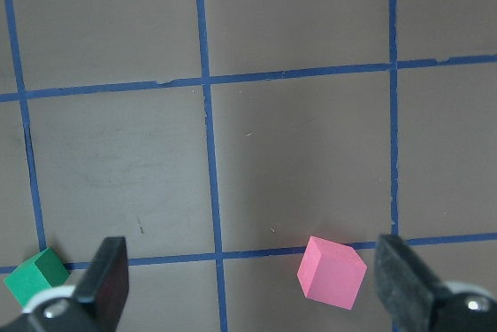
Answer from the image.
Taking the green cube at (x=42, y=273) as the reference point, is the pink cube at (x=331, y=273) to the right or to the left in the picture?
right
Should the gripper move down or up in the image to line up with the green cube at (x=42, y=273)?
down
